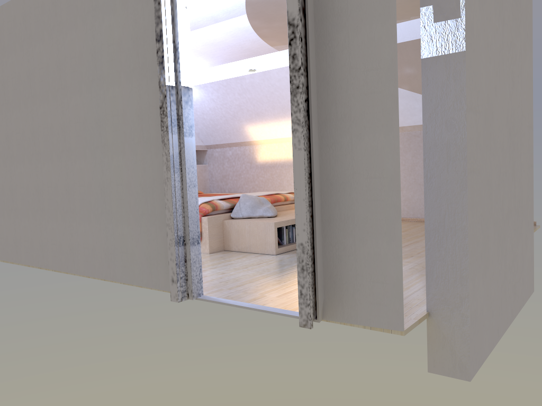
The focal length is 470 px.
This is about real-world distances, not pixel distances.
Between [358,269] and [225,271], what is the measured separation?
1.62 metres

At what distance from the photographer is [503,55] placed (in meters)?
2.93

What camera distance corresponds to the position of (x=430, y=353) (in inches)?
97.5

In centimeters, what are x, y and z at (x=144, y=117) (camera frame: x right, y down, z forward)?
(-86, -58, 319)

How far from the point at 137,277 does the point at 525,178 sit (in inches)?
119

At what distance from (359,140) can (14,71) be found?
3.51 meters

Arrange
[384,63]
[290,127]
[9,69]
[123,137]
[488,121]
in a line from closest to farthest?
1. [384,63]
2. [488,121]
3. [123,137]
4. [9,69]
5. [290,127]

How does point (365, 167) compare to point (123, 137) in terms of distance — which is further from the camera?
point (123, 137)

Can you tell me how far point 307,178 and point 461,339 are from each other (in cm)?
114

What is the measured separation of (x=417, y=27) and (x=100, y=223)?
3.98 metres

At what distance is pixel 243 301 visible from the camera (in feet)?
9.26

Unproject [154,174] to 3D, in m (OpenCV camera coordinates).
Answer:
(-0.79, -0.20, 3.17)

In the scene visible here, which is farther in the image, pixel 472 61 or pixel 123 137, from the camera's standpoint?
pixel 123 137

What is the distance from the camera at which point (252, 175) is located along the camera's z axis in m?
8.15

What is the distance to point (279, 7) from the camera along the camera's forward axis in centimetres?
463

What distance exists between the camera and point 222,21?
4987 mm

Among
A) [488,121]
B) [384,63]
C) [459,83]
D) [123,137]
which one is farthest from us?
[123,137]

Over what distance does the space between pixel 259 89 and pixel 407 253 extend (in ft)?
12.5

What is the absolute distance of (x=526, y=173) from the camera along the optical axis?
11.9 feet

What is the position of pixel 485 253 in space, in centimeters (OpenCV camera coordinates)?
(118, 28, 259)

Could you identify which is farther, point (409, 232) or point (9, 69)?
point (409, 232)

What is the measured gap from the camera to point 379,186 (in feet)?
7.21

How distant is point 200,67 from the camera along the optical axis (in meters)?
7.09
